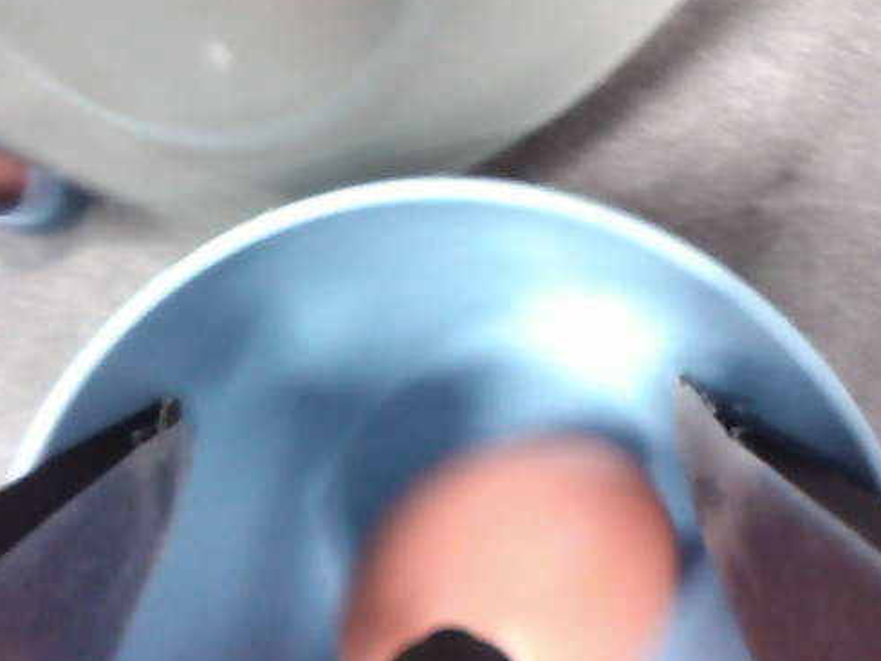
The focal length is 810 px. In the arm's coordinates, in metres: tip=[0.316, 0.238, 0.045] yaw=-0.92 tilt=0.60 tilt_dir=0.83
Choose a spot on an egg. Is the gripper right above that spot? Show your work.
Egg: pixel (515, 555)
Where the gripper would land: (447, 422)
Offset right in the picture ~ 0.013 m
Offset up in the picture ~ -0.019 m
Picture right, in the arm's axes = (cos(yaw), sin(yaw)) = (cos(-0.92), sin(-0.92)) = (0.606, -0.796)
Picture up, in the arm's axes = (-sin(yaw), cos(yaw)) = (0.796, 0.606)
Move = offset right * picture right + offset up * picture up = 0.013 * (0.606, -0.796) + (-0.019) * (0.796, 0.606) = (-0.007, -0.022) m
Goal = tip + move = (0.316, 0.238) + (-0.007, -0.022) = (0.309, 0.216) m
Length of the move = sqrt((-0.007)**2 + (-0.022)**2) = 0.023 m
Lined up (within 0.02 m)? 0.023 >= 0.02, so no
